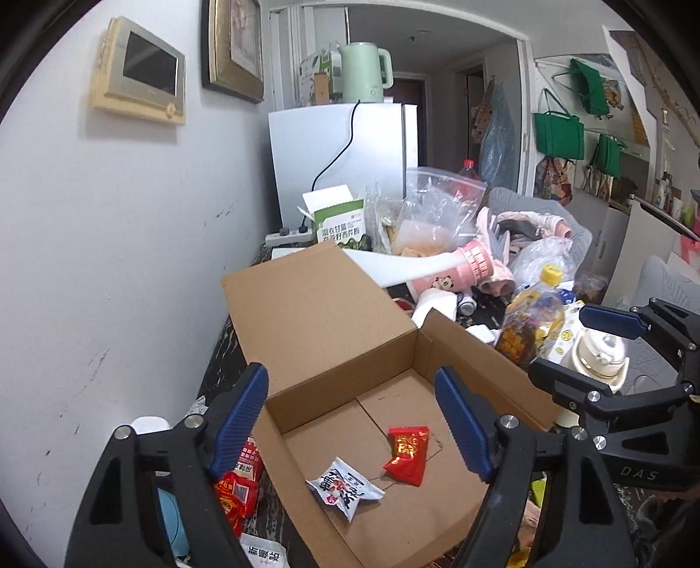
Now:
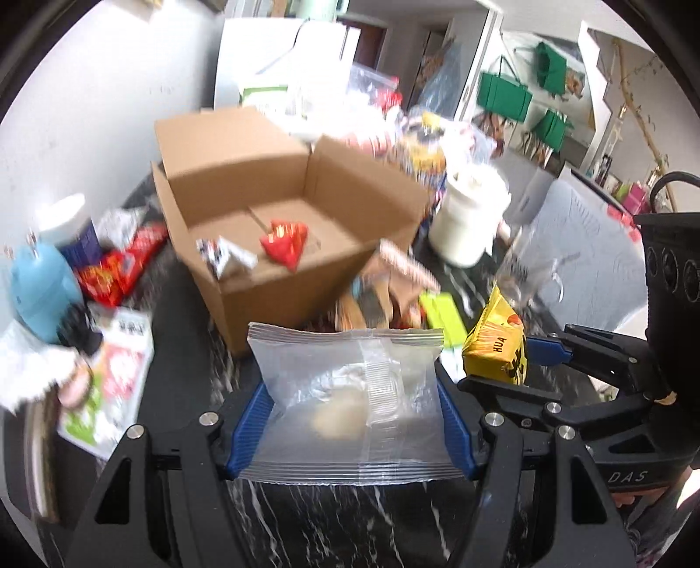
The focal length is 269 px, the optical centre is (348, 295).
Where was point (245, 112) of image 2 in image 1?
[328, 258]
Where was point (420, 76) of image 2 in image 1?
[474, 130]
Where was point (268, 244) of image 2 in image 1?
[392, 466]
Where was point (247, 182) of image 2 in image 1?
[354, 377]
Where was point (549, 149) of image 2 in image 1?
[610, 177]
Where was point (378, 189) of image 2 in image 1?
[505, 392]
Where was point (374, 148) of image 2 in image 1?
[475, 278]
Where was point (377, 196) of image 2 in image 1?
[503, 398]
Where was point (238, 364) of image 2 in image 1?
out of view
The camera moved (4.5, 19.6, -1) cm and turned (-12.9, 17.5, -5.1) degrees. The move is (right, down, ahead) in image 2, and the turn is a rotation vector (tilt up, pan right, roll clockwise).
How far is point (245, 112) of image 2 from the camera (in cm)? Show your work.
Match in image 1: (328, 258)
Lens distortion: too large to triangulate
Depth by eye ≈ 42.6 cm
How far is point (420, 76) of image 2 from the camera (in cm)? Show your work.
Match in image 1: (474, 130)
Lens distortion: too large to triangulate
Depth by eye ≈ 175.5 cm
